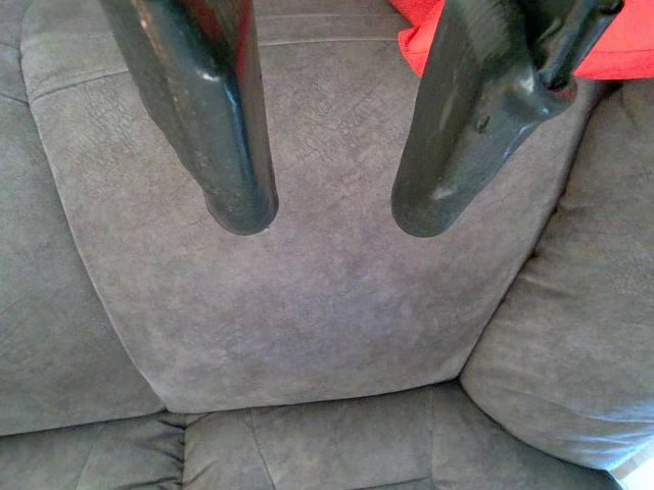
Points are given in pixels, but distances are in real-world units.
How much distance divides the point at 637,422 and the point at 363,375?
34.1 cm

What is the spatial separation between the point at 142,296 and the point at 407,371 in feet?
1.190

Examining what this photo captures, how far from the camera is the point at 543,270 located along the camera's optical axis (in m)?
0.426

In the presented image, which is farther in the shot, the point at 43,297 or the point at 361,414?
the point at 361,414

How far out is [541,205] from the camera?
400mm

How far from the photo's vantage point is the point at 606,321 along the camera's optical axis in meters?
0.395

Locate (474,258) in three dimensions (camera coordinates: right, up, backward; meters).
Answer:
(0.151, -0.016, -0.423)

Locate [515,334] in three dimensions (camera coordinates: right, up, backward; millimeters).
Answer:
(228, -112, -496)

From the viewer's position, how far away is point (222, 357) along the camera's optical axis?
0.483 metres

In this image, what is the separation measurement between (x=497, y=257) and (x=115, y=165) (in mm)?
377

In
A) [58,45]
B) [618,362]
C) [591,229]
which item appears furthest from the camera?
[618,362]

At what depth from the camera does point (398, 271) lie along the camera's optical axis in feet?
1.355

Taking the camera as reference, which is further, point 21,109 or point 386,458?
point 386,458

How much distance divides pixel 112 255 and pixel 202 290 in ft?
0.288

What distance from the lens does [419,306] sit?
0.459 meters

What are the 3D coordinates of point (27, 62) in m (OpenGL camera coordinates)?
(-0.236, 0.141, -0.312)

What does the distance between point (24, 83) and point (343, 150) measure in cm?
25.6

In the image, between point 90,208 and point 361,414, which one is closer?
point 90,208

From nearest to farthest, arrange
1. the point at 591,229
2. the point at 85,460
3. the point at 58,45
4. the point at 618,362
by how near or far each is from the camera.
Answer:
the point at 58,45
the point at 591,229
the point at 618,362
the point at 85,460

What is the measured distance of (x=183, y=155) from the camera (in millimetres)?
66

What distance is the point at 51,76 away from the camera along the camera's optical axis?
31.1cm

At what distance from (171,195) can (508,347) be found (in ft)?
1.441

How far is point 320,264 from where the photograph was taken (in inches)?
15.44
